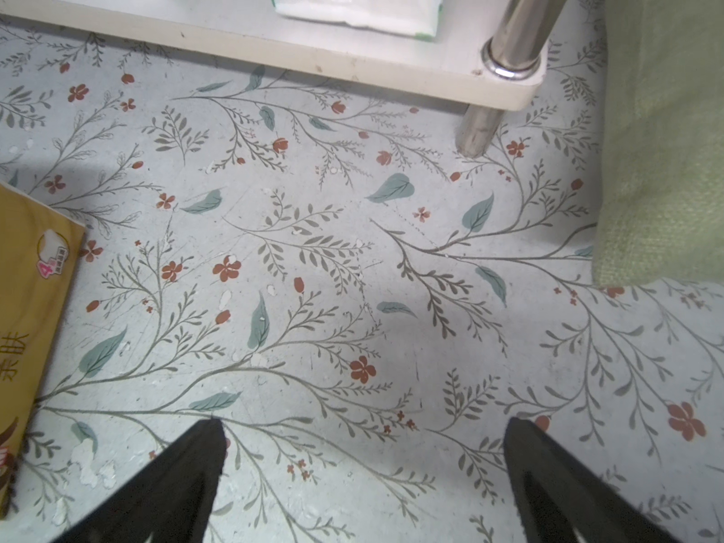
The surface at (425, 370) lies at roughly 18.0 cm from the camera.
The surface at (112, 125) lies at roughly 23.6 cm from the camera.
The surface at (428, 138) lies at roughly 22.8 cm from the camera.
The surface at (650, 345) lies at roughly 18.2 cm from the camera.
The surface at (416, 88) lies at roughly 17.2 cm from the camera.
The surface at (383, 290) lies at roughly 19.4 cm from the camera.
